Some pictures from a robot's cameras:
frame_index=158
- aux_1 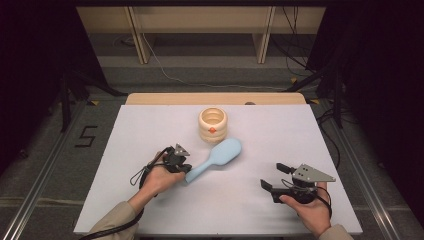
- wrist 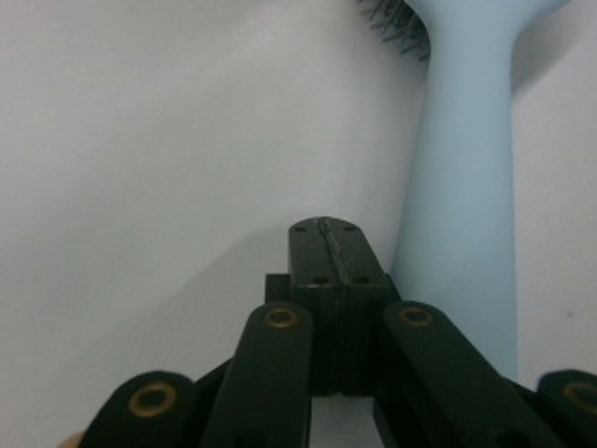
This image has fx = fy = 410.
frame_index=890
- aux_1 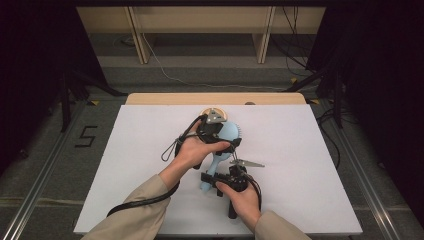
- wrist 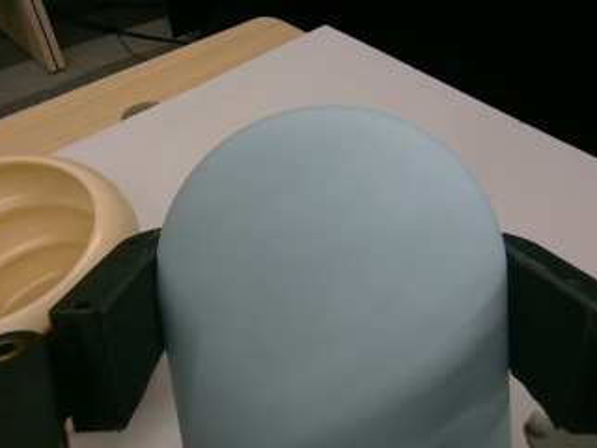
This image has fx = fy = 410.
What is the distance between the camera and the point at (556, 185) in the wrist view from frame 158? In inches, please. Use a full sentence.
The camera sees the point at (556, 185) in the wrist view from frame 158 at a depth of 5.0 in.
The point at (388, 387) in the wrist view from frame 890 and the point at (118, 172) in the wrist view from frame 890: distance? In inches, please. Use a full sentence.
Taking depth into account, the point at (388, 387) in the wrist view from frame 890 and the point at (118, 172) in the wrist view from frame 890 are 11.7 in apart.
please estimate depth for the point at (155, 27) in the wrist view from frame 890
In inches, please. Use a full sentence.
The distance between the lens and the point at (155, 27) in the wrist view from frame 890 is 70.3 in.
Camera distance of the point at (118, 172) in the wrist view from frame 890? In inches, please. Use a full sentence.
The point at (118, 172) in the wrist view from frame 890 appears at a camera distance of 12.4 in.
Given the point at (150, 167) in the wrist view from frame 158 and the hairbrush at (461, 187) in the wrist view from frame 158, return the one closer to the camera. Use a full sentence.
Of the point at (150, 167) in the wrist view from frame 158 and the hairbrush at (461, 187) in the wrist view from frame 158, the camera is closer to the hairbrush at (461, 187) in the wrist view from frame 158.
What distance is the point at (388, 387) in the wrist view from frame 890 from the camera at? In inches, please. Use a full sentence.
Along the camera's viewing axis, the point at (388, 387) in the wrist view from frame 890 is 2.9 in out.
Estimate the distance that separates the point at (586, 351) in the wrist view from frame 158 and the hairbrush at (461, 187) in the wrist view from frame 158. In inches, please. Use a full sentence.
distance from the point at (586, 351) in the wrist view from frame 158 to the hairbrush at (461, 187) in the wrist view from frame 158 is roughly 2.4 in
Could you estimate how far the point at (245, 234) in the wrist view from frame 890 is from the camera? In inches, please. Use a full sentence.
The point at (245, 234) in the wrist view from frame 890 sits 3.0 in from the camera.
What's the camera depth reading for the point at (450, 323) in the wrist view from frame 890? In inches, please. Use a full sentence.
The range from the camera to the point at (450, 323) in the wrist view from frame 890 is 2.9 in.
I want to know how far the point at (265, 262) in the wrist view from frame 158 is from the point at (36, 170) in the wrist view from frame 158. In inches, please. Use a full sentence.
The straight-line distance between the point at (265, 262) in the wrist view from frame 158 and the point at (36, 170) in the wrist view from frame 158 is 3.0 in.
